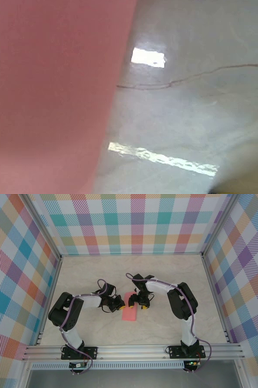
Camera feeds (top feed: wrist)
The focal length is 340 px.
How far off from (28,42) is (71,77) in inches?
0.51

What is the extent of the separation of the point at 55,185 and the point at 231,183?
0.049 meters

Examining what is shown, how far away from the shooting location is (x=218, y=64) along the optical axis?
0.235 feet

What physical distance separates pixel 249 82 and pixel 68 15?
0.128 ft

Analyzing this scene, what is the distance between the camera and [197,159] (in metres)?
0.089

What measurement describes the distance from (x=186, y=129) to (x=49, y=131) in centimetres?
3.5

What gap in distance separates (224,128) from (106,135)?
2.9 centimetres

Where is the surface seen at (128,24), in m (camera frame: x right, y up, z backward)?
(0.000, 0.015, -0.069)

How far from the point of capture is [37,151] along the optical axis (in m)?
0.094

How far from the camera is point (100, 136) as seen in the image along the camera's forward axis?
9.0cm

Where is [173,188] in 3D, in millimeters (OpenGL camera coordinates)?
(12, -25, -97)

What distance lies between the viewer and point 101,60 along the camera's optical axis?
75mm

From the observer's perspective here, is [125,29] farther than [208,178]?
No

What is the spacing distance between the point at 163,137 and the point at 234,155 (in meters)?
0.017

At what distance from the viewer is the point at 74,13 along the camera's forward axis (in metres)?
0.068

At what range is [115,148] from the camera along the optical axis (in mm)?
92

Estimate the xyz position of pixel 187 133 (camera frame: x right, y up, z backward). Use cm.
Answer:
(1.3, -0.9, -8.4)

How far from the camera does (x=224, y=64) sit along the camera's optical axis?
0.071 meters

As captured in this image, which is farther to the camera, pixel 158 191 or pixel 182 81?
pixel 158 191

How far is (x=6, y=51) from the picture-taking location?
0.249ft
